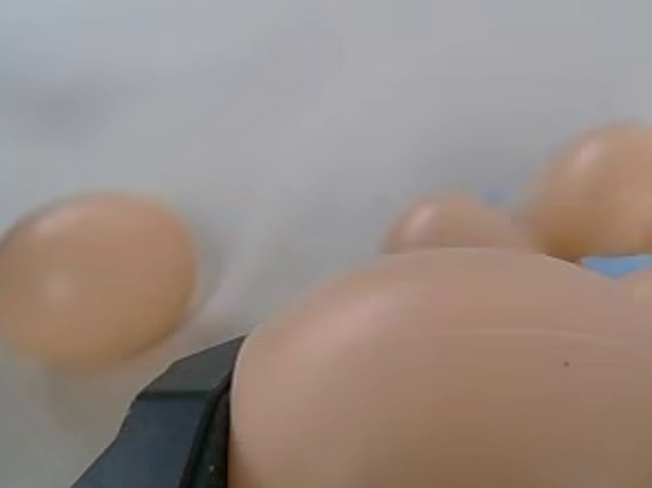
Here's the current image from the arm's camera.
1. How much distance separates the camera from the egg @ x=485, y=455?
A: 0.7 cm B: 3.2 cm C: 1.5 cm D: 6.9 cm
D
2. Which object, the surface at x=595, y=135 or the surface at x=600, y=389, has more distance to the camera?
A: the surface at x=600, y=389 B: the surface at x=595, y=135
B
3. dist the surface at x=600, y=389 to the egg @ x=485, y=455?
1.1 cm
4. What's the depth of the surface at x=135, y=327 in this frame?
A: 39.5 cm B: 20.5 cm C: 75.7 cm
B
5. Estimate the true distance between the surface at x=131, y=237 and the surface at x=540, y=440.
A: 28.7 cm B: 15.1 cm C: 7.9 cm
B
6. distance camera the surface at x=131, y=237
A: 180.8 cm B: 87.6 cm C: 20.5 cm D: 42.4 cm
C
